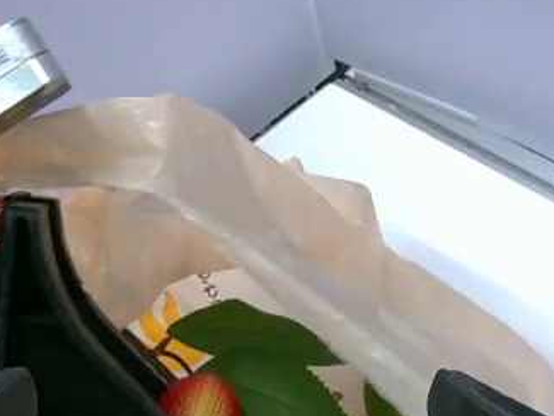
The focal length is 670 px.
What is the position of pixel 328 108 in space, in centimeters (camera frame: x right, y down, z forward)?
(5.3, -10.4, 73.5)

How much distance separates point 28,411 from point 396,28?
0.609m

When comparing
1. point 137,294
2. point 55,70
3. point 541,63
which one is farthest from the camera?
point 541,63

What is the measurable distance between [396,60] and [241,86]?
16.9 cm

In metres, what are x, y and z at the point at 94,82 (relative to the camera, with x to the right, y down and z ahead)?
(-0.176, -0.119, 0.651)

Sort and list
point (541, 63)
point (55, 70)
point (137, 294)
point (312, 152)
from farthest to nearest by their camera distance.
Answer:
1. point (312, 152)
2. point (541, 63)
3. point (137, 294)
4. point (55, 70)

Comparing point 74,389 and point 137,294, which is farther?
point 137,294

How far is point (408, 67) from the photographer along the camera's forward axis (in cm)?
70.4

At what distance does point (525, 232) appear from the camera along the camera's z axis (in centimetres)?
56.4

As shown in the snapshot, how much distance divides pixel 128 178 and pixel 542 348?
1.225ft

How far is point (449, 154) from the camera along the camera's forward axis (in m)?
0.645

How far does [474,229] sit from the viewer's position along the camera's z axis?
580 millimetres

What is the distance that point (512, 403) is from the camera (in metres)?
0.114

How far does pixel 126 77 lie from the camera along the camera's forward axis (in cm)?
66.9

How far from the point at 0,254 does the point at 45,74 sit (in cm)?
6.0

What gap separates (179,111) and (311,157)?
0.461m

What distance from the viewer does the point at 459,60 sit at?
633 mm

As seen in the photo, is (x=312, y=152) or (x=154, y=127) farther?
(x=312, y=152)

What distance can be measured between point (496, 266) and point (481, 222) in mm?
48

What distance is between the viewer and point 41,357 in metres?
0.222

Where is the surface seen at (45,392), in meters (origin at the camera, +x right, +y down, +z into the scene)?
(-0.081, 0.065, 0.225)

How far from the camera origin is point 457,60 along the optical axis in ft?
2.084
